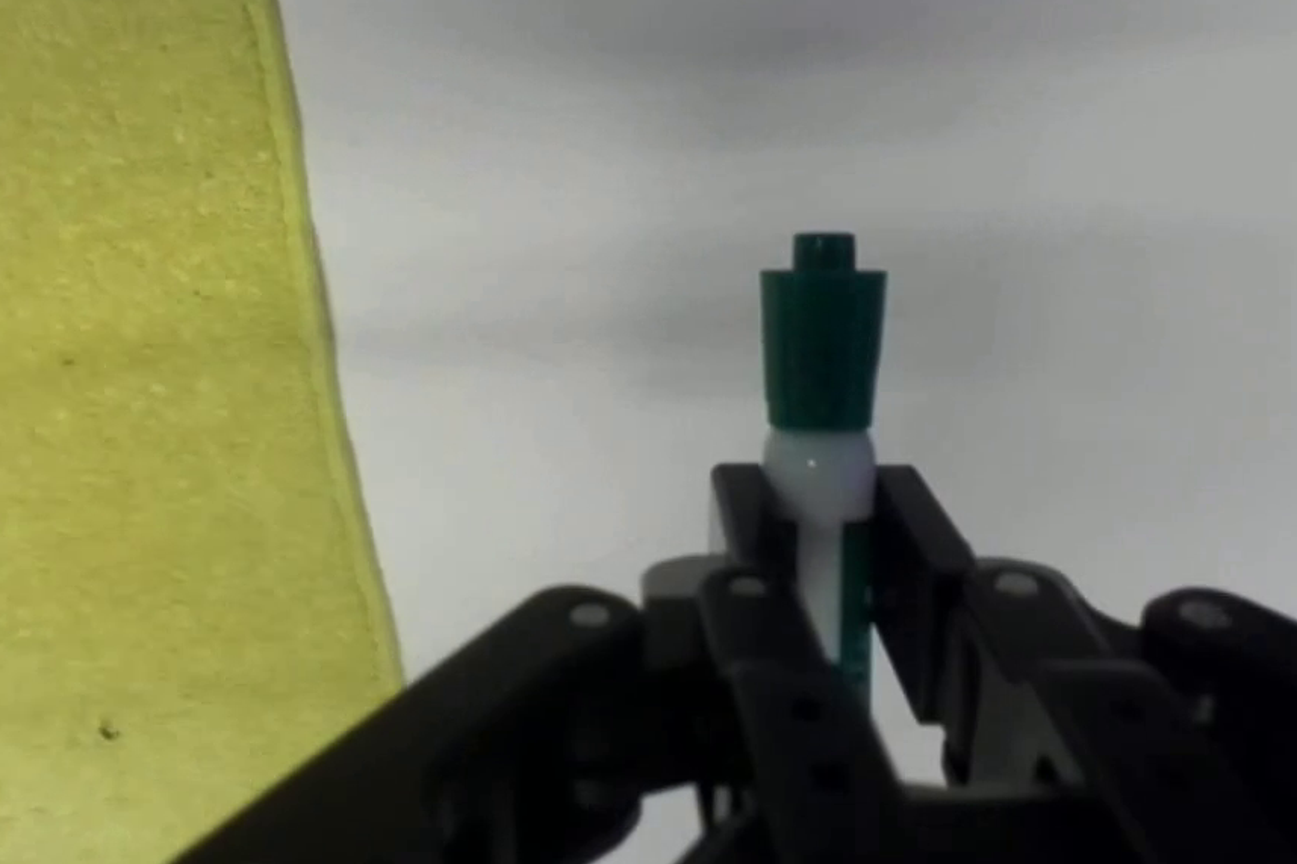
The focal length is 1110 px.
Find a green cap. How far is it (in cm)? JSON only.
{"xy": [825, 294], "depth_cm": 16.0}
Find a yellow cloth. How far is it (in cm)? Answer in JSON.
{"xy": [17, 624], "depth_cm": 28.4}
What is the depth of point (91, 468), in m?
0.27
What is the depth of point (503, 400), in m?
0.28
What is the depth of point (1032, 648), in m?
0.12
